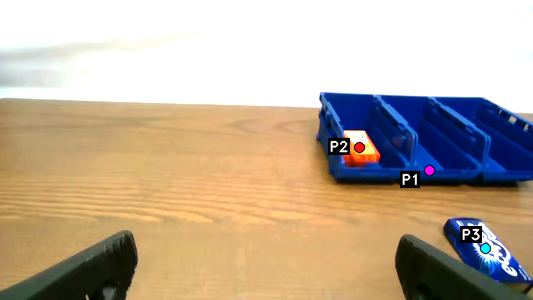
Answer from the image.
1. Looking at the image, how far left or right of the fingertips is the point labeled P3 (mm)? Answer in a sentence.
It's 215 millimeters right.
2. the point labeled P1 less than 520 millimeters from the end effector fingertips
Yes.
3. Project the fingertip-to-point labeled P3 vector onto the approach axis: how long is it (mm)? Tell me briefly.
Estimated 137 millimeters.
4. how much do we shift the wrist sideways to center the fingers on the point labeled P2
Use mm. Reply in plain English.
122 millimeters right to line up with the point labeled P2.
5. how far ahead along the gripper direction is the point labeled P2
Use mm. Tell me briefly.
Estimated 283 millimeters.
